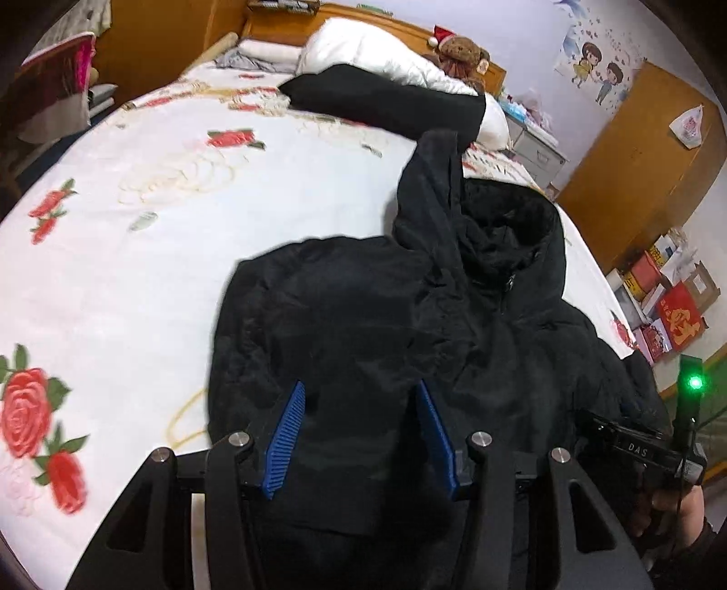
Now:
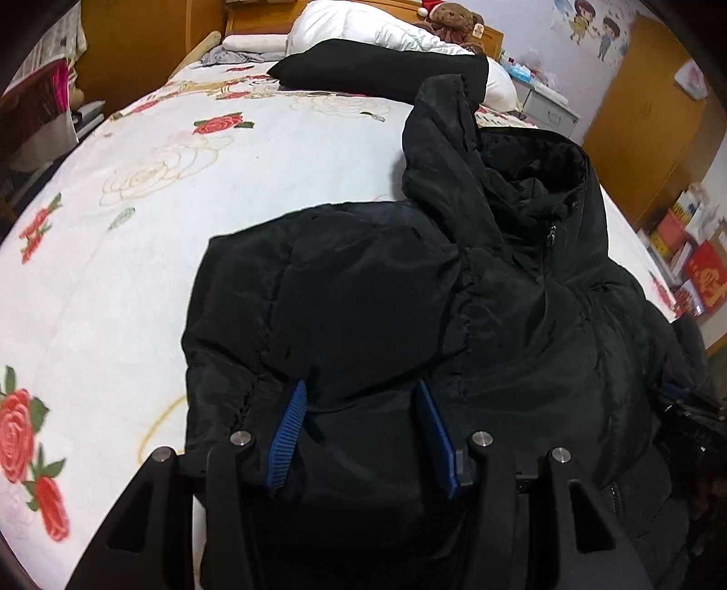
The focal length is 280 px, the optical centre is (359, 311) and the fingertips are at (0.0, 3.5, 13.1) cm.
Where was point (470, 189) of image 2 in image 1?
[446, 242]
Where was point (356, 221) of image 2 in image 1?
[352, 253]
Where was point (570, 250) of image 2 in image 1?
[526, 294]
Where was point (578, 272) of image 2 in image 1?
[531, 313]
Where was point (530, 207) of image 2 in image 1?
[495, 259]
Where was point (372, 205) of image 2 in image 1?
[366, 241]
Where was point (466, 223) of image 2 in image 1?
[440, 268]
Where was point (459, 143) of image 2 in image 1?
[445, 198]
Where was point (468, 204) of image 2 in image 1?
[443, 254]
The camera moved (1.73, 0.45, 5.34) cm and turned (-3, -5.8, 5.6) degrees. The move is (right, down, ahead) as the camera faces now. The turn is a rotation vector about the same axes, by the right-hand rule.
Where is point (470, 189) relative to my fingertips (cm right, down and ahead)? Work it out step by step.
Same point in image 1: (446, 242)
Lens distortion: too large to triangulate
Depth ≈ 19.4 cm
Right of the camera ≈ 8.8 cm
Down from the camera ≈ -9.6 cm
Offset = (right, down, depth) - fingertips = (8.8, -9.6, 19.4) - (0.0, 3.5, 13.1) = (8.8, -13.1, 6.3) cm
Between the fingers? no
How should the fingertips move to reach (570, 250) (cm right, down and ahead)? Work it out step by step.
Same point in image 1: (526, 294)
Lens distortion: too large to triangulate
Depth ≈ 19.7 cm
Right of the camera ≈ 19.2 cm
Down from the camera ≈ -5.5 cm
Offset = (right, down, depth) - fingertips = (19.2, -5.5, 19.7) - (0.0, 3.5, 13.1) = (19.2, -9.0, 6.6) cm
Between the fingers? no
